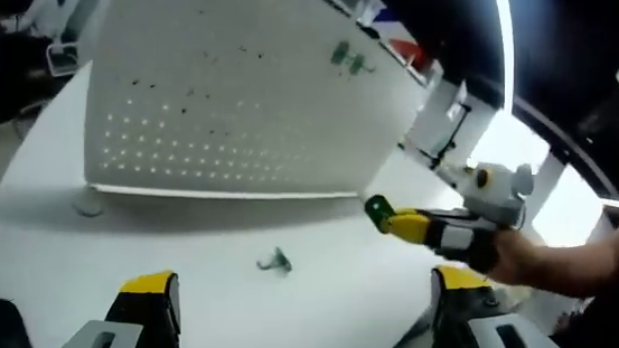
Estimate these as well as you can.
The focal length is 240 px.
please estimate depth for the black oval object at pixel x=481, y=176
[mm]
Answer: approx. 214 mm
